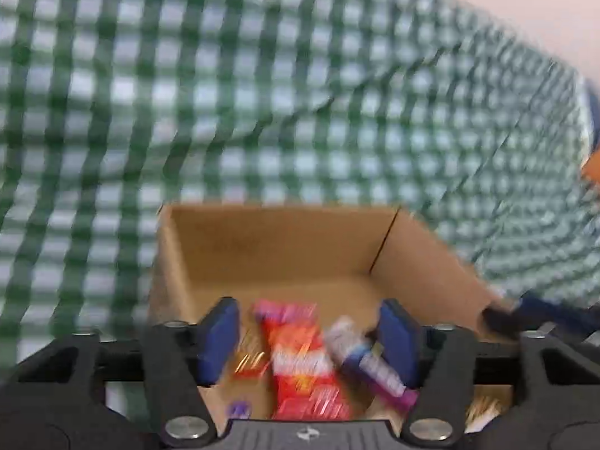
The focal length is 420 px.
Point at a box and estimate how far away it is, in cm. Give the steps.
Pixel: (336, 258)
Endpoints: (322, 327), (325, 206)
Span in pixels = √((325 - 322)² + (327 - 206)²) = 121 px
True span ≈ 13.0 cm
Distance = focal length · true span / span in pixels = 420 · 13.0 / 121 = 45.1 cm
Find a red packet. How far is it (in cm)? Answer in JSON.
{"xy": [308, 391], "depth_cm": 33.2}
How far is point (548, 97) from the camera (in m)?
1.037
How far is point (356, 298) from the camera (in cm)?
48.7
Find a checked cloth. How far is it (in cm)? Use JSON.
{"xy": [91, 64], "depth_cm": 47.7}
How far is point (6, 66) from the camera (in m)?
0.401
